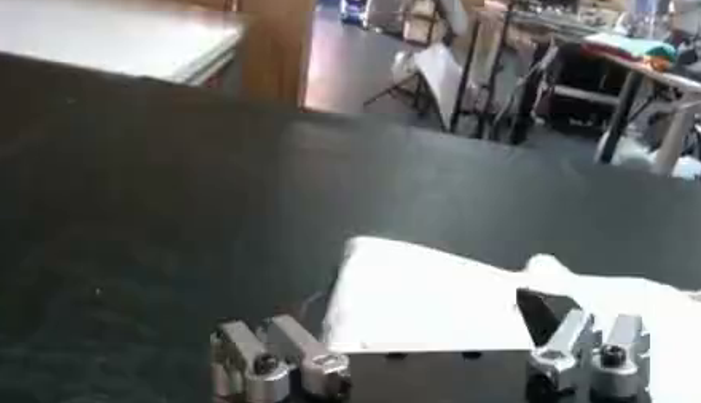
### Between the surface at (609, 156) and the surface at (650, 183), which is further from where the shot was taken?
surface at (609, 156)

### Hey, which is nearer the camera, the surface at (112, 126) or the surface at (136, 236)?
surface at (136, 236)

### Looking at this photo, what's the depth of the T-shirt seen at (434, 295)? Report lengths in m. Roughly is fine.
0.30

